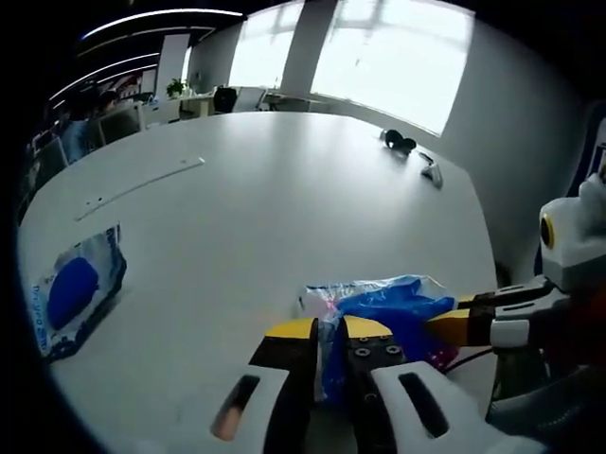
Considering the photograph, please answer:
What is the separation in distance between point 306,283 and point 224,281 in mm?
77

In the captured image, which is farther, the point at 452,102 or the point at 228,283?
the point at 452,102

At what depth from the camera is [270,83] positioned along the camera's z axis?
8.273 feet

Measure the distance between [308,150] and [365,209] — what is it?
26.8cm

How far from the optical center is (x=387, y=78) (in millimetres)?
1656

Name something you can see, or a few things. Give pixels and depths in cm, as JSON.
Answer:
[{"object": "blue bag", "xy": [393, 307], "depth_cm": 14.8}]

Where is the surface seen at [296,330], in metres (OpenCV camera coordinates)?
(-0.012, 0.049, 0.092)

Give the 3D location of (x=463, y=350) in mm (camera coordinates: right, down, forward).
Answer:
(156, 129, 150)

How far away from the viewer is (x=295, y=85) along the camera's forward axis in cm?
229.6

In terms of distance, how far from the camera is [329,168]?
42.1 centimetres

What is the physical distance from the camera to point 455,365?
13.0cm

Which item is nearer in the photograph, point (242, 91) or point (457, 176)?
point (457, 176)

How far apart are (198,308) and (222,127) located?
65.8 centimetres

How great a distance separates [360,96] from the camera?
1945 millimetres

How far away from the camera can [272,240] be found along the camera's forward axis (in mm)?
219

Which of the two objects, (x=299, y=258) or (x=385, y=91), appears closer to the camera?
(x=299, y=258)

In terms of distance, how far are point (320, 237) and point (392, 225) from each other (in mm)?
129

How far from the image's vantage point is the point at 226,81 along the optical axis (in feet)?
9.768
